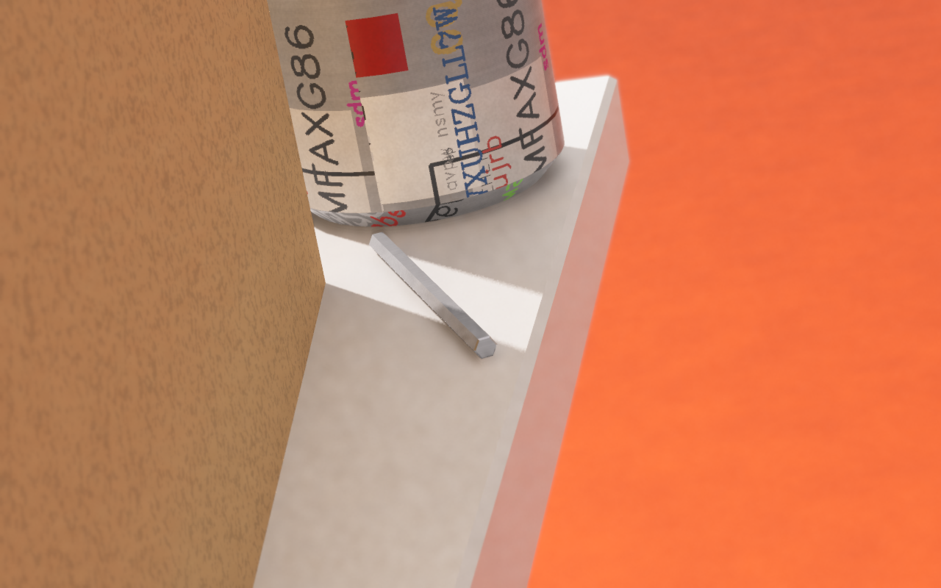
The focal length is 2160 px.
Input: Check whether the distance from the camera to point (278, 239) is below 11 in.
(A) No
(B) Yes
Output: A
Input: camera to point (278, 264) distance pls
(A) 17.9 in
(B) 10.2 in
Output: A
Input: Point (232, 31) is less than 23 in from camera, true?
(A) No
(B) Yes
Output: B
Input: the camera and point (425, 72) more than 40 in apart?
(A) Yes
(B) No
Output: B
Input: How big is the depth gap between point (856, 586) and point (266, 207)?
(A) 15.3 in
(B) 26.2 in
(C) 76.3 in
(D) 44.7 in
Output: D
